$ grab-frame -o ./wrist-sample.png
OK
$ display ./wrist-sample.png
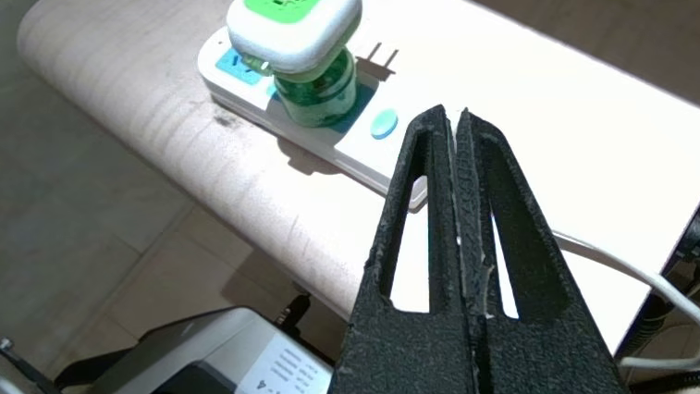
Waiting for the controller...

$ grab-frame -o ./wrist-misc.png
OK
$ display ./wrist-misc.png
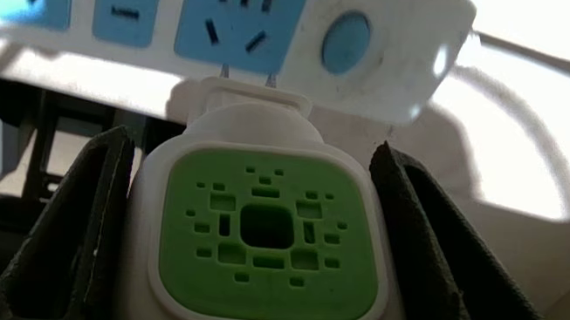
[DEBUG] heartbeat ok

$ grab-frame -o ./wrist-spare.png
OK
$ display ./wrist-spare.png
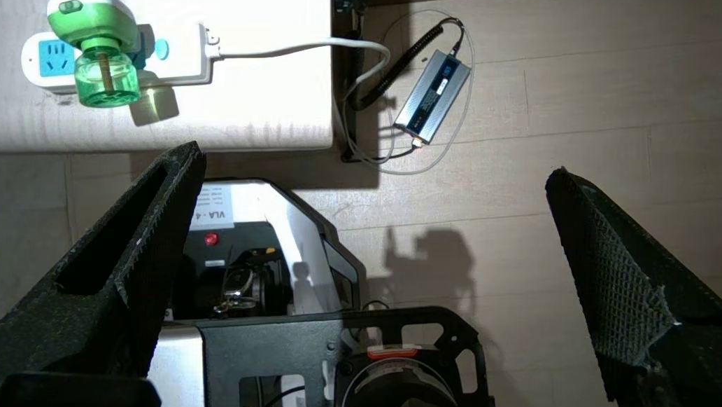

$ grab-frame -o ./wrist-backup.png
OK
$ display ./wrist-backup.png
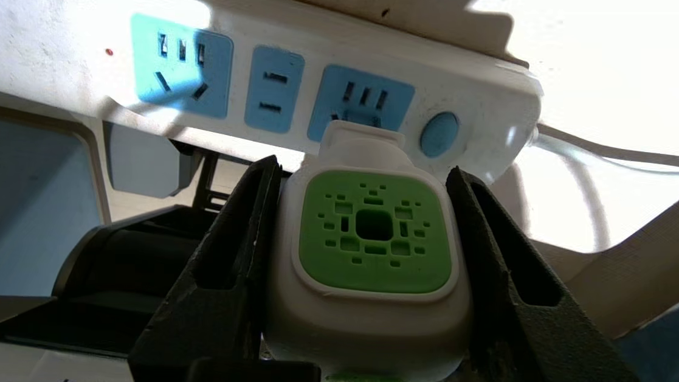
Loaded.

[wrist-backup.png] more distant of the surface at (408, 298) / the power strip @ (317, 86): power strip @ (317, 86)
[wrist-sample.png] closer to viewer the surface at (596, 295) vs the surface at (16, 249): surface at (596, 295)
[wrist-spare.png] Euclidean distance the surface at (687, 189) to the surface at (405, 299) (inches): 28.7
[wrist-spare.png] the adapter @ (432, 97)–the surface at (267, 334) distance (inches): 33.3
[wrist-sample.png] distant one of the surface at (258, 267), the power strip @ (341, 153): surface at (258, 267)
